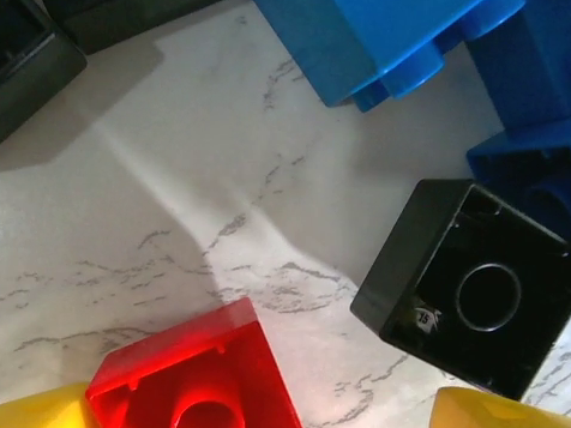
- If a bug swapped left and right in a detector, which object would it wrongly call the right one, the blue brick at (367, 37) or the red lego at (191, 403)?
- The red lego.
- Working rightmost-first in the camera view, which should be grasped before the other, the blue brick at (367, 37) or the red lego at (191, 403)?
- The blue brick.
